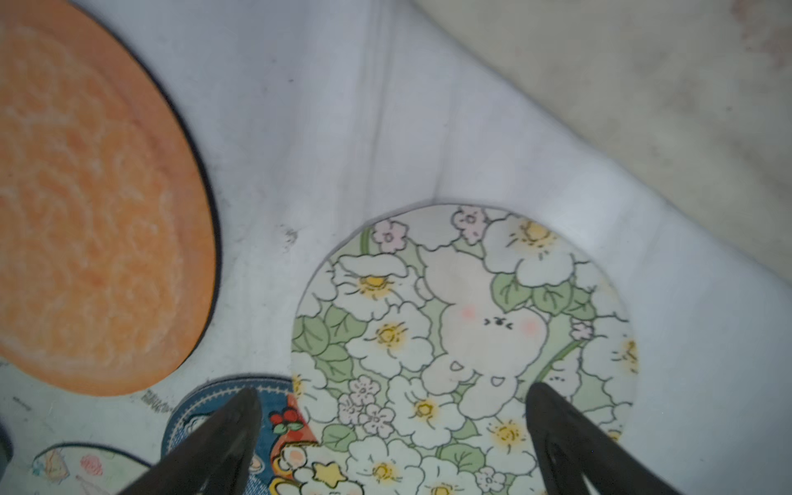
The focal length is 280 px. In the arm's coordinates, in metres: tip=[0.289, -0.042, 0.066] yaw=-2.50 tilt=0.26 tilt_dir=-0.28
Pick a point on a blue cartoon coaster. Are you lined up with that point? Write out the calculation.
Blue cartoon coaster: pixel (284, 430)
Going straight down, the gripper lands at: (410, 315)
Gap right in the picture ≈ -0.080 m
Gap up in the picture ≈ -0.084 m
Picture right, in the arm's axes = (cos(yaw), sin(yaw)) = (cos(-2.50), sin(-2.50)) = (-0.801, -0.598)
Picture up, in the arm's axes = (-sin(yaw), cos(yaw)) = (0.598, -0.801)
Move = gap right · picture right + gap up · picture up = -0.080 · (-0.801, -0.598) + (-0.084) · (0.598, -0.801) = (0.014, 0.115) m
New position = tip + move = (0.289, -0.042) + (0.014, 0.115) = (0.303, 0.073) m
Length of the move = √(0.014² + 0.115²) = 0.116 m
Lined up (within 0.02 m)? 0.116 ≥ 0.02, so no
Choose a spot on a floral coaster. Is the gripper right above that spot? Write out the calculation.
Floral coaster: pixel (458, 306)
Going straight down, the gripper lands at: (410, 315)
Gap right in the picture ≈ 0.025 m
Gap up in the picture ≈ 0.006 m
Picture right, in the arm's axes = (cos(yaw), sin(yaw)) = (cos(-2.50), sin(-2.50)) = (-0.801, -0.598)
Picture up, in the arm's axes = (-sin(yaw), cos(yaw)) = (0.598, -0.801)
Move = gap right · picture right + gap up · picture up = 0.025 · (-0.801, -0.598) + 0.006 · (0.598, -0.801) = (-0.016, -0.020) m
New position = tip + move = (0.289, -0.042) + (-0.016, -0.020) = (0.273, -0.062) m
Length of the move = √((-0.016)² + (-0.020)²) = 0.026 m
Lined up (within 0.02 m)? 0.026 ≥ 0.02, so no
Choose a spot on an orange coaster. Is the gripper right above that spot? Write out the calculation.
Orange coaster: pixel (108, 251)
Going straight down, the gripper lands at: (410, 315)
Gap right in the picture ≈ -0.175 m
Gap up in the picture ≈ 0.027 m
Picture right, in the arm's axes = (cos(yaw), sin(yaw)) = (cos(-2.50), sin(-2.50)) = (-0.801, -0.598)
Picture up, in the arm's axes = (-sin(yaw), cos(yaw)) = (0.598, -0.801)
Move = gap right · picture right + gap up · picture up = -0.175 · (-0.801, -0.598) + 0.027 · (0.598, -0.801) = (0.156, 0.083) m
New position = tip + move = (0.289, -0.042) + (0.156, 0.083) = (0.445, 0.041) m
Length of the move = √(0.156² + 0.083²) = 0.177 m
Lined up (within 0.02 m)? 0.177 ≥ 0.02, so no
